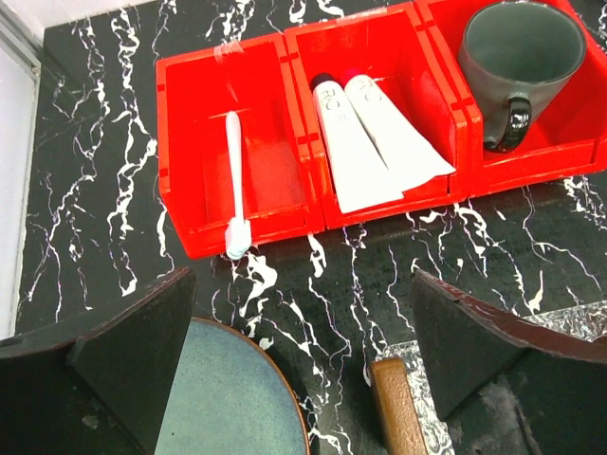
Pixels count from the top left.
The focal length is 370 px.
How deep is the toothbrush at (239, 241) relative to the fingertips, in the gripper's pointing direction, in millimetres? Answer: 96 millimeters
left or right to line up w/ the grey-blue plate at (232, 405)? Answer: Left
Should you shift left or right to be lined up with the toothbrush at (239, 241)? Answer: Left
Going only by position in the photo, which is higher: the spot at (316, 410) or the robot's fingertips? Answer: The robot's fingertips
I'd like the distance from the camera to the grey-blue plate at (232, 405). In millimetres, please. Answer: 285 millimeters
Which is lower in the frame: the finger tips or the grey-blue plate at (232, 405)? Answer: The grey-blue plate at (232, 405)
